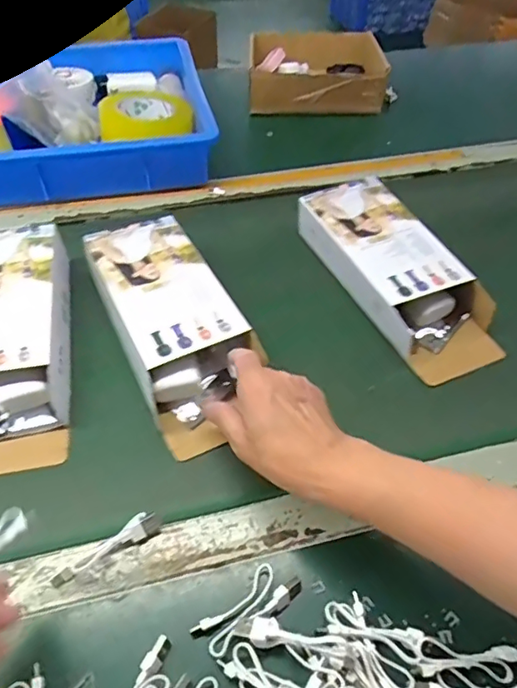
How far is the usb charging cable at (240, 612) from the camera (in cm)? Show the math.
Edge pixels: (212, 656), (298, 577)
True size ~ 7.7 cm
Size in the image = sqrt((298 - 212)**2 + (656 - 577)**2) = 117 px
Focal length ~ 530 px
Depth = focal length * true size / size in the image = 530 * 7.7 / 117 = 34.9 cm
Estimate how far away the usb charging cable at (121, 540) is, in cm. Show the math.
Edge pixels: (50, 582), (159, 517)
True size ~ 9.2 cm
Size in the image = sqrt((159 - 50)**2 + (582 - 517)**2) = 127 px
Depth = focal length * true size / size in the image = 530 * 9.2 / 127 = 38.4 cm
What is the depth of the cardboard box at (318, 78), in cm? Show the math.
Edge pixels: (249, 73), (390, 72)
True size ~ 22.9 cm
Size in the image = sqrt((390 - 249)**2 + (73 - 72)**2) = 141 px
Depth = focal length * true size / size in the image = 530 * 22.9 / 141 = 86.1 cm
